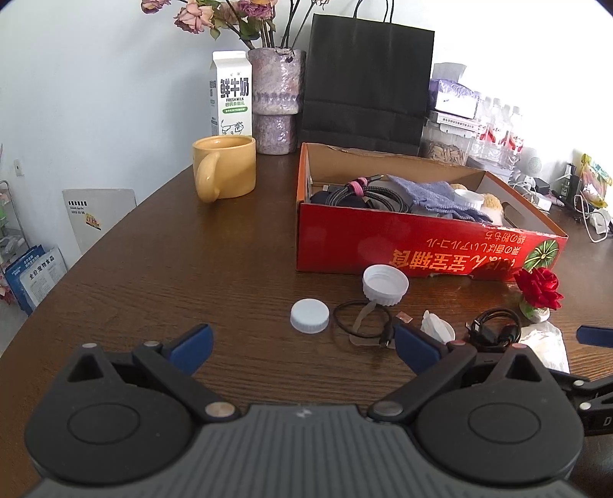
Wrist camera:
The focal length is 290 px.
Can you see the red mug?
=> No
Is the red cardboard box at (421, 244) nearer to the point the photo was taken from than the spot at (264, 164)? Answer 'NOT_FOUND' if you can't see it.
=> Yes
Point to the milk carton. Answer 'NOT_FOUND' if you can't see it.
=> (231, 93)
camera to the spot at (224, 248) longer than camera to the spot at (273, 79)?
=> No
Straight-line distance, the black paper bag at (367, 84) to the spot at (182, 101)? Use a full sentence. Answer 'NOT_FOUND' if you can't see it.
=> Taking depth into account, the black paper bag at (367, 84) and the spot at (182, 101) are 48.4 cm apart.
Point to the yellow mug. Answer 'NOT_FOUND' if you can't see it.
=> (223, 172)
